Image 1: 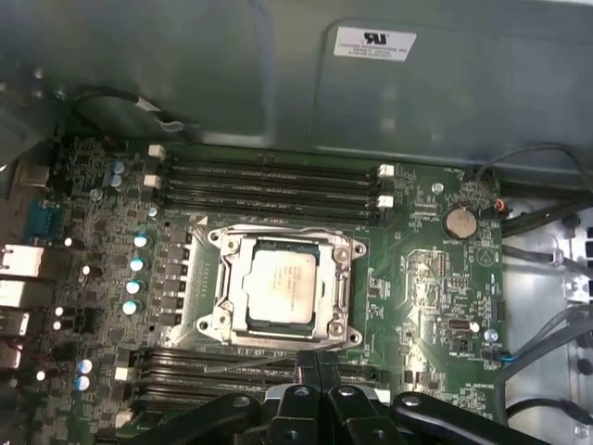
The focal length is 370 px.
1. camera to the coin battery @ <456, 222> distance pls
about 0.240 meters
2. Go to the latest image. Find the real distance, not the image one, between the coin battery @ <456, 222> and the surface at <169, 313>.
about 0.192 meters
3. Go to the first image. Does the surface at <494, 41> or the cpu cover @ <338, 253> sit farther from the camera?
the cpu cover @ <338, 253>
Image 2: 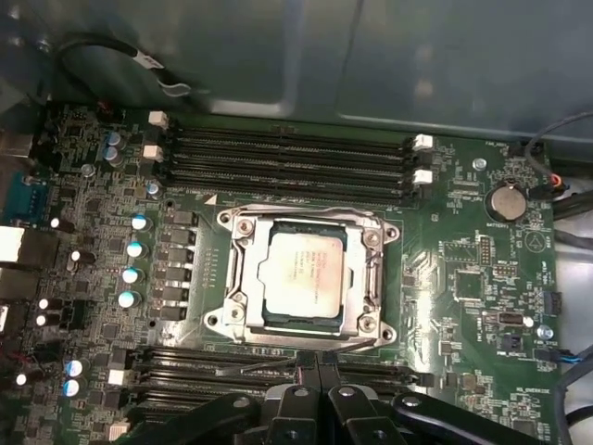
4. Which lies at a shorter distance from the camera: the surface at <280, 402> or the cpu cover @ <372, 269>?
the surface at <280, 402>
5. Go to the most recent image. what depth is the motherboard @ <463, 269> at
about 0.206 meters
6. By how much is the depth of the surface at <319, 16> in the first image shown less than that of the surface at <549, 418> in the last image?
0.059 meters
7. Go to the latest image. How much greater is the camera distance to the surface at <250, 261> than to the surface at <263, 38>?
about 0.039 meters
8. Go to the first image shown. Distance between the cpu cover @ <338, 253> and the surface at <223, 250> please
about 0.073 meters
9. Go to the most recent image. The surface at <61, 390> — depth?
about 0.187 meters
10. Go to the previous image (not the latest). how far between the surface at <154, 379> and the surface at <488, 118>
about 0.240 meters
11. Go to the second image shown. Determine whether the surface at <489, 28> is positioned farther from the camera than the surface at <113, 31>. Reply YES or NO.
NO
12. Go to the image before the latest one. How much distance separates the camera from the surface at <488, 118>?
about 0.193 meters
